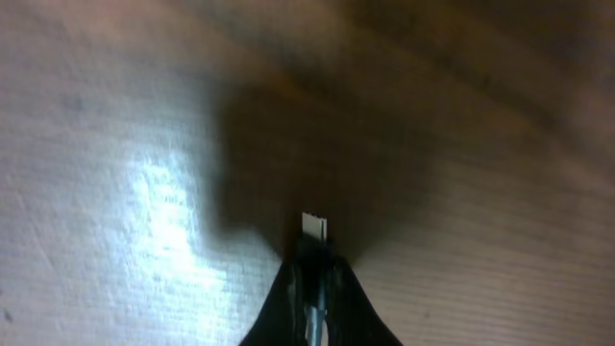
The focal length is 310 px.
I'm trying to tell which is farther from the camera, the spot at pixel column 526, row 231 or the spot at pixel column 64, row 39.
the spot at pixel column 526, row 231

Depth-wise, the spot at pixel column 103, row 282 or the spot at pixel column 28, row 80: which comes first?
the spot at pixel column 28, row 80

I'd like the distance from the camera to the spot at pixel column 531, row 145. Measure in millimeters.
92 mm

